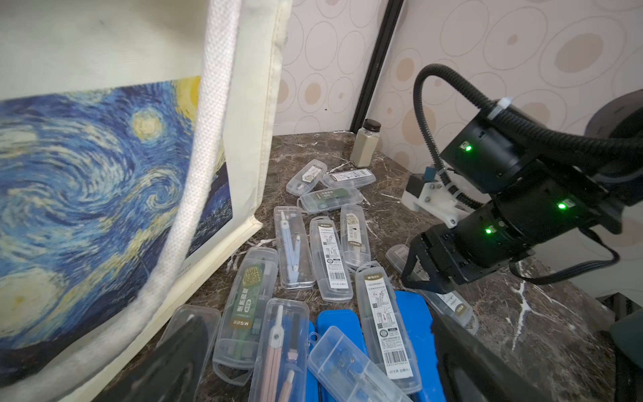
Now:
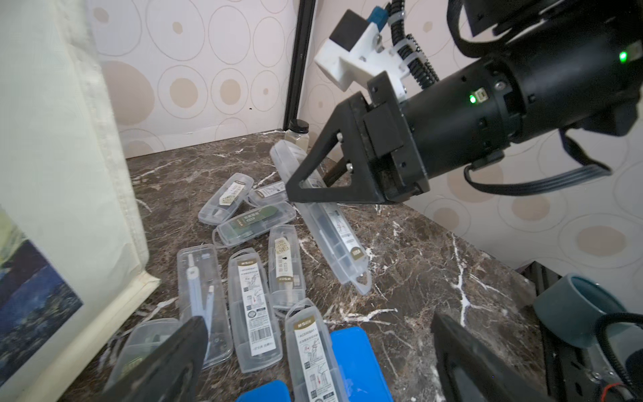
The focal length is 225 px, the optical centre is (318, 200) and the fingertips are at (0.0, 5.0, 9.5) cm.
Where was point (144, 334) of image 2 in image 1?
[255, 255]
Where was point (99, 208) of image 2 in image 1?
[250, 155]
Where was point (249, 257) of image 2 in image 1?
[326, 222]
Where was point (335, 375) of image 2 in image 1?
[398, 317]
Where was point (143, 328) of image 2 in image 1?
[254, 251]
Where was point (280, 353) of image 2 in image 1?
[351, 293]
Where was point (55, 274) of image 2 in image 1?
[228, 190]
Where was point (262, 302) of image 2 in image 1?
[337, 254]
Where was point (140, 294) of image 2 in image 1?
[250, 230]
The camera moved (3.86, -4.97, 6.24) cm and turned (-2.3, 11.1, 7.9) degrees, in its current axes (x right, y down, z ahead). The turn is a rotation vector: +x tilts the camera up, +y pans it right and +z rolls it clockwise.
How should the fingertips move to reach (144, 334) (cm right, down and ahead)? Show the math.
Same point in image 1: (255, 255)
Lens distortion: small
With the camera's turn undone = (255, 255) rotated by (2.3, -11.1, -7.9) degrees = (214, 261)
Parallax in y = 261 - 334 = -73 px
Pixels from centre = 261 - 200 = 61 px
Depth = (focal length × move down - pixels from centre × move ahead) / parallax = (225 × (-4.97) - 61 × 6.24) / (-73) = (-1118.25 - 380.64) / (-73) = -1498.89 / (-73) = 20.5 cm
Right of the camera ≈ -15.9 cm
Down from the camera ≈ 11.5 cm
From the fingertips = (right, down, depth) - fingertips = (-15.9, 11.5, 20.5) - (0.0, 5.0, 9.5) = (-15.9, 6.5, 11.0) cm
Would the fingertips close on that exact spot? no
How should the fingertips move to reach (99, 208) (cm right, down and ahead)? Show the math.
Same point in image 1: (250, 155)
Lens distortion: small
With the camera's turn undone = (250, 155) rotated by (2.3, -11.1, -7.9) degrees = (191, 155)
Parallax in x = 191 - 99 = 92 px
Pixels from centre = 191 - 318 = -127 px
Depth = (focal length × move right - pixels from centre × move ahead) / parallax = (225 × 3.86 - (-127) × 6.24) / 92 = (868.5 - (-792.48)) / 92 = 1660.98 / 92 = 18.1 cm
Right of the camera = (x - centre x) × depth / focal length = (99 - 318) × 18.1 / 225 = -17.6 cm
Down from the camera = (y - centre y) × depth / focal length = (208 - 200) × 18.1 / 225 = 0.6 cm
From the fingertips = (right, down, depth) - fingertips = (-17.6, 0.6, 18.1) - (0.0, 5.0, 9.5) = (-17.6, -4.4, 8.6) cm
Would the fingertips close on that exact spot? no
